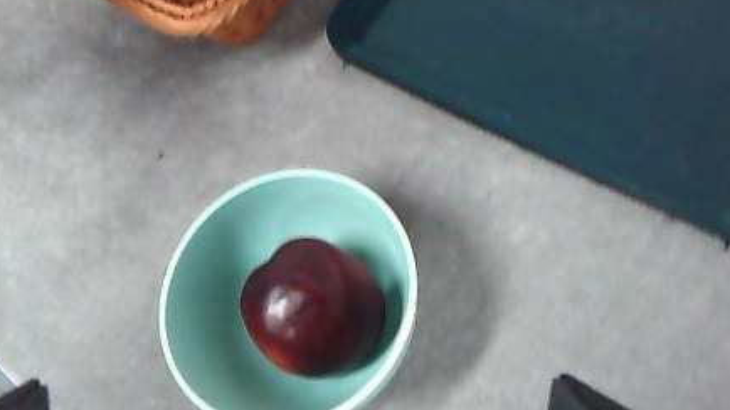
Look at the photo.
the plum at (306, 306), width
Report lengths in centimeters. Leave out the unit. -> 6.1
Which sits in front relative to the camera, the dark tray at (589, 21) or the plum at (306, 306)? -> plum
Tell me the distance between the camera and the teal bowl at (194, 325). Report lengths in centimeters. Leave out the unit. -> 36.9
